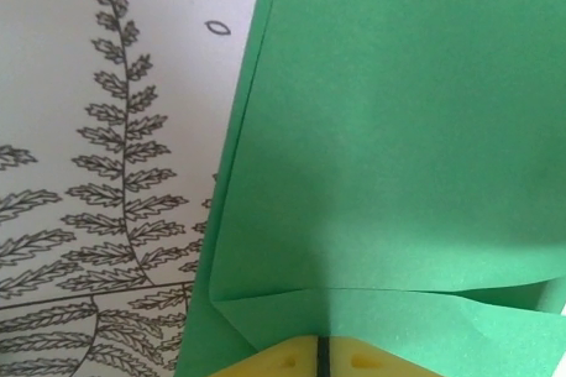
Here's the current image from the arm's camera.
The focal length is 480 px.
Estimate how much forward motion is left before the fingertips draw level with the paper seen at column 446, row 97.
About 0.012 meters
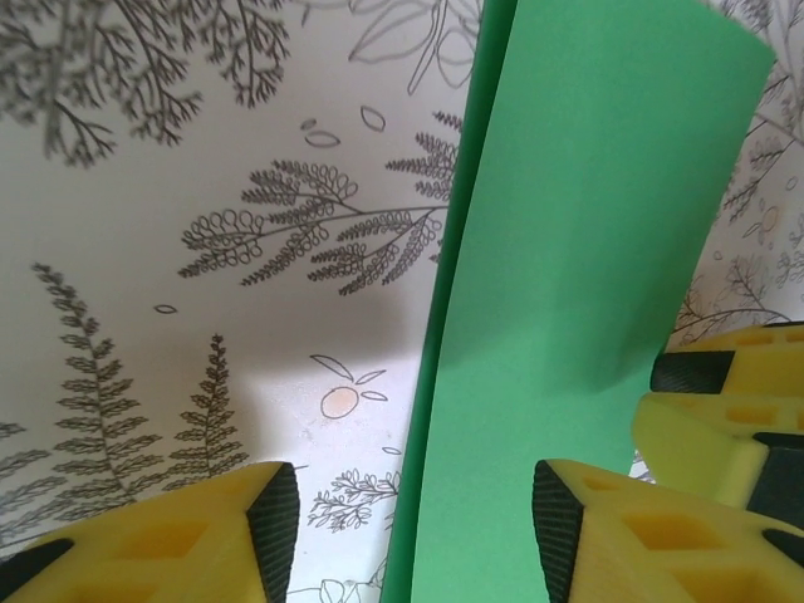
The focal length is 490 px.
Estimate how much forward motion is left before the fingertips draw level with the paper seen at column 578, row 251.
About 0.049 meters
